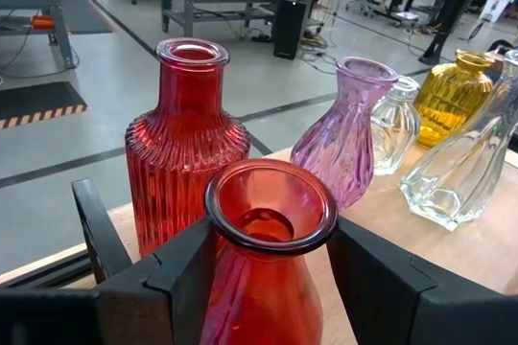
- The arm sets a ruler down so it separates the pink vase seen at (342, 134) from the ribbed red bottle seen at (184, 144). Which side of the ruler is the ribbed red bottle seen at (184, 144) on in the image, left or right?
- Left.
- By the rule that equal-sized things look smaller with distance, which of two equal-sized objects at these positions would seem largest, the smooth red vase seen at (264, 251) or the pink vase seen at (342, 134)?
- The smooth red vase.
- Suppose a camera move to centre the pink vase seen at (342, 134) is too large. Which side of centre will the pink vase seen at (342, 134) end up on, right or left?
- Left.
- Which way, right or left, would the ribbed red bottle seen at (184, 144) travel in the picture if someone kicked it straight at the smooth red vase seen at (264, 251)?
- Right.
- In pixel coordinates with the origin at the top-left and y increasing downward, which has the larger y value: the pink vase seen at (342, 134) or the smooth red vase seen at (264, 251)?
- The smooth red vase.
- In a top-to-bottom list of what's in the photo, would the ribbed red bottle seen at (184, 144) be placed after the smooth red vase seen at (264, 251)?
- No.
